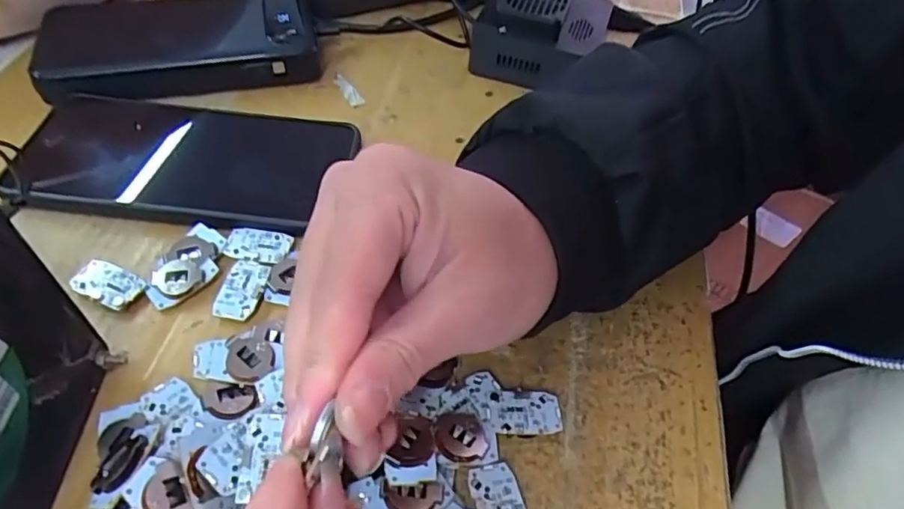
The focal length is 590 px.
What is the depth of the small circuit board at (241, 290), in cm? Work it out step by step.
Endpoints: (255, 262), (228, 319)
Physical size ≈ 2.8 cm
Apparent size = √((255 − 228)² + (319 − 262)²) = 63 px
Distance = focal length × physical size ÷ apparent size = 590 × 2.8 ÷ 63 = 26.2 cm
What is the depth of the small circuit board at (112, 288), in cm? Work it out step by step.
Endpoints: (78, 271), (136, 298)
Physical size ≈ 2.8 cm
Apparent size = √((136 − 78)² + (298 − 271)²) = 64 px
Distance = focal length × physical size ÷ apparent size = 590 × 2.8 ÷ 64 = 25.8 cm
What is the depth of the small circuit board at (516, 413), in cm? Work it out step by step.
Endpoints: (481, 414), (561, 414)
Physical size ≈ 3.2 cm
Apparent size = 561 − 481 = 80 px
Distance = focal length × physical size ÷ apparent size = 590 × 3.2 ÷ 80 = 23.6 cm
